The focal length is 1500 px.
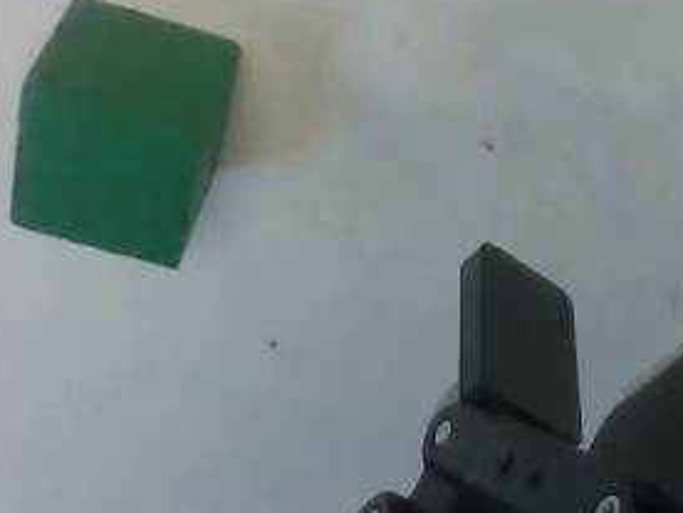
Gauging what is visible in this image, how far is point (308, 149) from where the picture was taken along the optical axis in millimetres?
464

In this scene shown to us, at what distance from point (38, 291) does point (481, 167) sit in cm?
16.2

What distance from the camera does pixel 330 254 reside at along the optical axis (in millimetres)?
488

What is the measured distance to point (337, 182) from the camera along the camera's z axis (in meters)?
0.470

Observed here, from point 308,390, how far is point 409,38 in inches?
5.78

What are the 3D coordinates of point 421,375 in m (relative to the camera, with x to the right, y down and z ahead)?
(0.027, 0.041, 0.513)

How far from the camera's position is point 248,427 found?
1.781 ft

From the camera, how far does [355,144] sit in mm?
460

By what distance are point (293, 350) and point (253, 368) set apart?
0.057 feet

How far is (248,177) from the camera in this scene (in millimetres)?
474

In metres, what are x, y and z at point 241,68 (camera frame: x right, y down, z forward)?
(-0.029, -0.056, 0.451)

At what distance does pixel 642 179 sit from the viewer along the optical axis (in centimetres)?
45.0

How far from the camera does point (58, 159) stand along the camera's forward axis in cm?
41.9

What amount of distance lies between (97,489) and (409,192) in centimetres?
19.1

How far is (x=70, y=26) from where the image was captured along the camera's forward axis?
16.96 inches

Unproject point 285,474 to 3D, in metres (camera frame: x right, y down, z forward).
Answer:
(-0.021, 0.080, 0.555)

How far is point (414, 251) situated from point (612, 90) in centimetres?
8.7

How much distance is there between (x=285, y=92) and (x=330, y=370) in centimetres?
11.1
